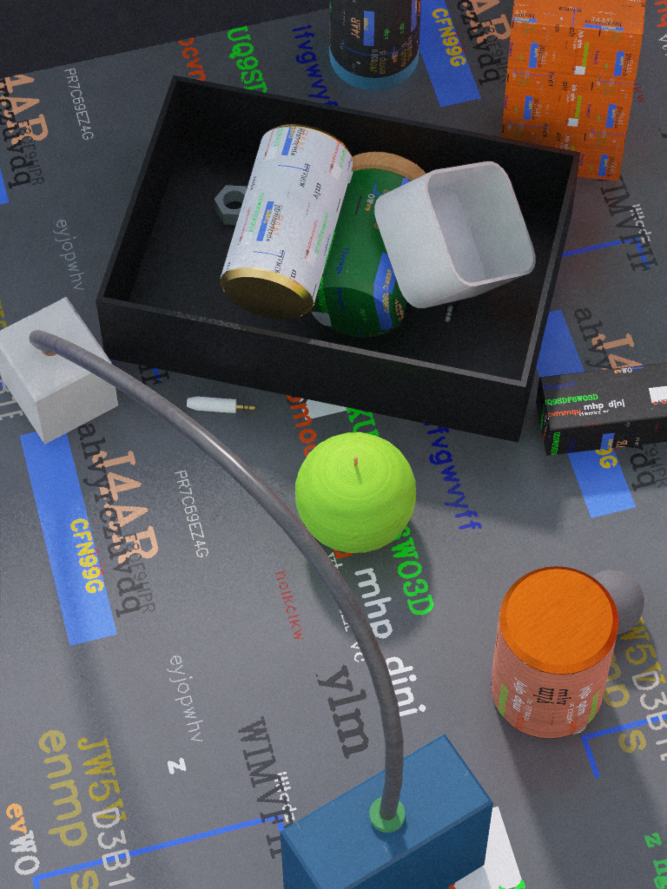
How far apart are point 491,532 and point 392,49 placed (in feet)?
1.278

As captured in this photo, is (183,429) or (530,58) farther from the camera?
(530,58)

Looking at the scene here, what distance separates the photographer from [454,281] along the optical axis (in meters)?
1.653

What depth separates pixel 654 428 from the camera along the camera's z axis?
1.676m

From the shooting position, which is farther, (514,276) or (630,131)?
(630,131)

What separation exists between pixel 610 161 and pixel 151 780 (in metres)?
0.574

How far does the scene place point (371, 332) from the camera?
67.68 inches

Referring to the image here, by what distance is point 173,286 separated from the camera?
1.758 meters

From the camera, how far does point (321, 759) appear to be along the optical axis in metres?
1.580

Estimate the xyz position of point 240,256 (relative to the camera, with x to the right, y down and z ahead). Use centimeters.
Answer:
(-6.3, -12.7, 164.3)

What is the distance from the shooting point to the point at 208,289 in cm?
175.7

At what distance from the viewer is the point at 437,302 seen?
1685 millimetres

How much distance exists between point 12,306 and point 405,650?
1.280ft

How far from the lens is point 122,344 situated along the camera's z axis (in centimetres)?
170.9

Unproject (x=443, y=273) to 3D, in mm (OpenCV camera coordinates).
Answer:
(75, -116, 1654)

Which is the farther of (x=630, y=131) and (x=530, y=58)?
(x=630, y=131)

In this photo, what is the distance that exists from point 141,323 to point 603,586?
0.380m

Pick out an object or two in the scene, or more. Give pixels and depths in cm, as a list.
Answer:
- tray (454,233): 173.5 cm
- plug (216,404): 170.2 cm
